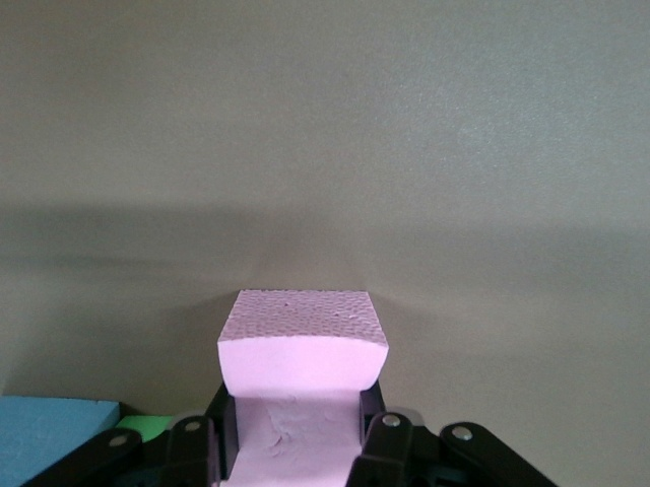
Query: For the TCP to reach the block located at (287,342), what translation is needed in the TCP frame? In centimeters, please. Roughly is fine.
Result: 0 to the left, 3 up and 3 back
